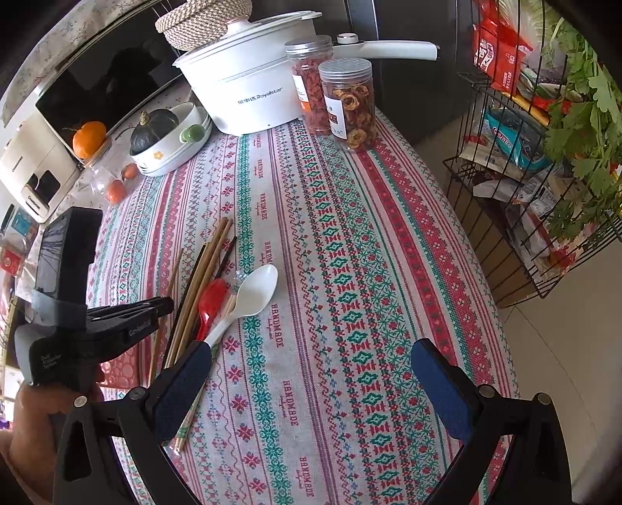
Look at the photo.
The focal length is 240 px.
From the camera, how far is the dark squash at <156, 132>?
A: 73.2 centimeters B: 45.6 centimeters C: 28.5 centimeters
C
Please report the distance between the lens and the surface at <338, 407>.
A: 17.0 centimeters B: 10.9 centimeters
A
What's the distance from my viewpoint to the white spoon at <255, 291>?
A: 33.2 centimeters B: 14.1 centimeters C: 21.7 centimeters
C
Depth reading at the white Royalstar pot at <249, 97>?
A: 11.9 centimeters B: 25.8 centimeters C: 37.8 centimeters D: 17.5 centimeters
B
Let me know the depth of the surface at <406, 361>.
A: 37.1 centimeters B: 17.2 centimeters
B
